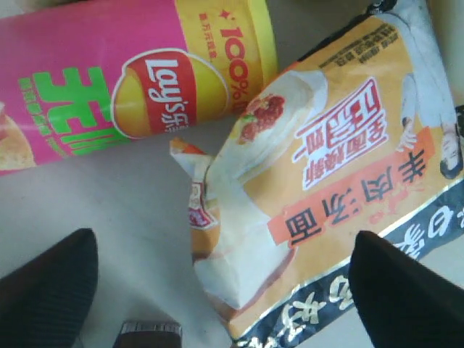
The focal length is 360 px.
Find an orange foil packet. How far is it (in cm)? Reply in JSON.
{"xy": [325, 166], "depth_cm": 14.7}
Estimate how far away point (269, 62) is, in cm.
15.4
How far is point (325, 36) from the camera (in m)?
0.228
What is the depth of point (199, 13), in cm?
14.6
